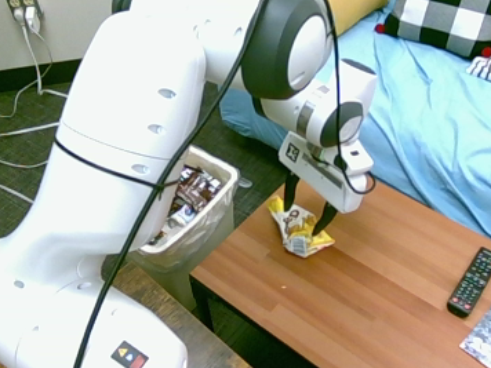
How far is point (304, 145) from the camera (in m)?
1.04
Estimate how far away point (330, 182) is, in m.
1.00
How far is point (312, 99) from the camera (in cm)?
85.6
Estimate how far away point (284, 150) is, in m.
1.08
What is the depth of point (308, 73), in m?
0.48
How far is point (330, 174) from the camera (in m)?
1.00
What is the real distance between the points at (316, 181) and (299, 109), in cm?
20.4
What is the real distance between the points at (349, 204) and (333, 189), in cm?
4.5
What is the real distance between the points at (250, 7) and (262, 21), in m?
0.02
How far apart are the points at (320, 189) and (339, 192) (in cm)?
4.8
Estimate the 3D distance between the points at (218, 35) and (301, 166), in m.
0.60
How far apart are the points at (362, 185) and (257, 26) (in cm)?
56.1
